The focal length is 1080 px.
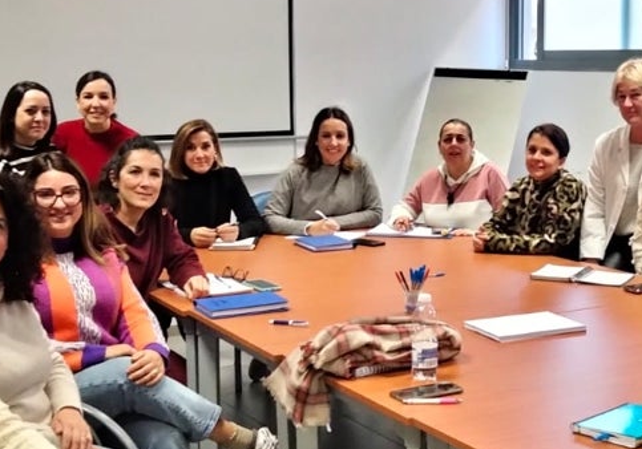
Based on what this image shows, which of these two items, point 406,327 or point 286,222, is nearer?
point 406,327

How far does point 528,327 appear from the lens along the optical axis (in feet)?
10.2

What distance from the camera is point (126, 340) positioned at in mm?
3325

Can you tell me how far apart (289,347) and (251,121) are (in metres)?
3.79

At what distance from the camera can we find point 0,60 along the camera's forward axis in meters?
5.91

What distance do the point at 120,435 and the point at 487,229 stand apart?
214 cm

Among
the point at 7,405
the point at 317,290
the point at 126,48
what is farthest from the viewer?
the point at 126,48

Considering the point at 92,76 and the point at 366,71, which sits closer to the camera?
the point at 92,76

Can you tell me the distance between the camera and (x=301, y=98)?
22.5ft

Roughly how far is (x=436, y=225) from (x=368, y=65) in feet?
7.42

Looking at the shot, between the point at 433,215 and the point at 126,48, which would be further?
the point at 126,48

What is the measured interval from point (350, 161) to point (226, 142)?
5.25 ft

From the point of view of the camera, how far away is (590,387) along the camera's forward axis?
2576mm

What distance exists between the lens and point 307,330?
324 centimetres

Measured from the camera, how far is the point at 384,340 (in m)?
2.75

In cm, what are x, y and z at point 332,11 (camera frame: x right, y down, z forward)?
(8, -137, 689)

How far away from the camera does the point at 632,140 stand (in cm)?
425

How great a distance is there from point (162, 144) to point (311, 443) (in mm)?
3715

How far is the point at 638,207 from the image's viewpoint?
415 centimetres

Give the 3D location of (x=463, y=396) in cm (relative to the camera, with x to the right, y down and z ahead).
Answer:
(33, 40, 254)

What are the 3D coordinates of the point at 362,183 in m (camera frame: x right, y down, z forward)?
(0.20, -0.20, 5.26)

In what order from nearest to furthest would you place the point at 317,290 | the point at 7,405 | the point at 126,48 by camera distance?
the point at 7,405 → the point at 317,290 → the point at 126,48

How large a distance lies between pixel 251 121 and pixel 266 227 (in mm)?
1826
